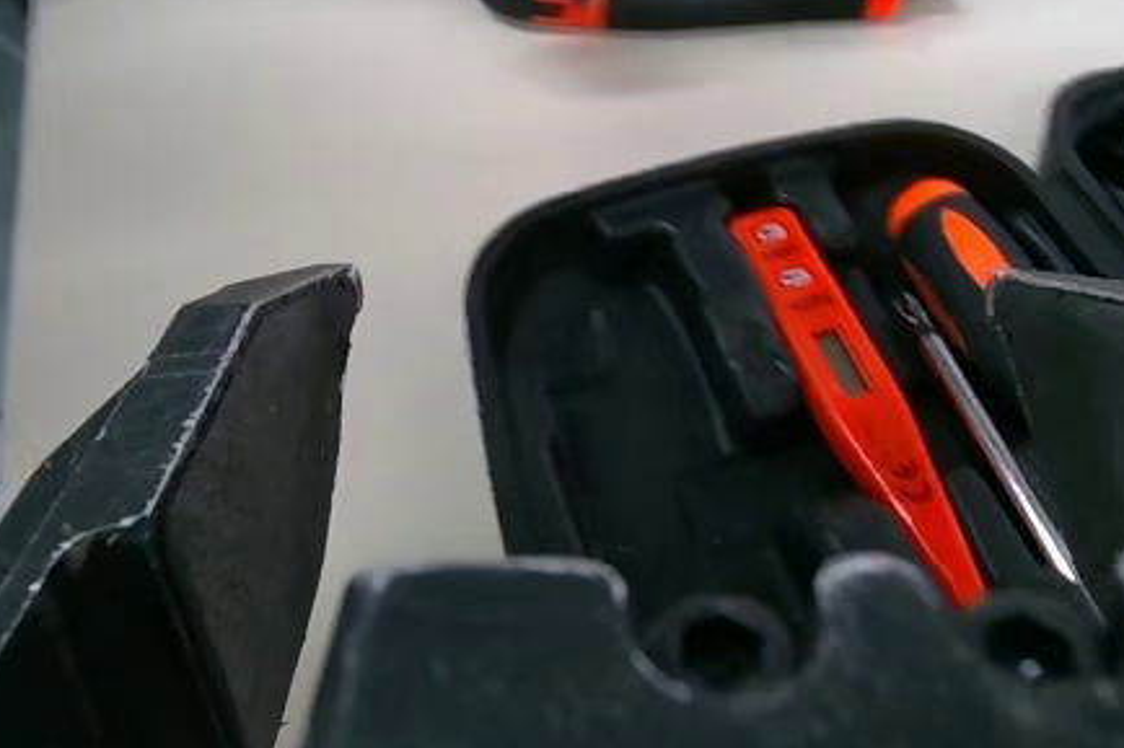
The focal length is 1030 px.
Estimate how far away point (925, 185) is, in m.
0.241
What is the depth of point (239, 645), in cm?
6.7
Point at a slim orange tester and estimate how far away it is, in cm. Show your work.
Position in the image: (855, 430)
Opposite edges: (819, 424), (898, 385)
Size in the image = √((898 - 819)² + (424 - 385)²) = 88 px
Physical size ≈ 1.8 cm
Distance from the camera = focal length × physical size / size in the image = 1030 × 1.8 / 88 = 21.1 cm
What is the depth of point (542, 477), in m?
0.190
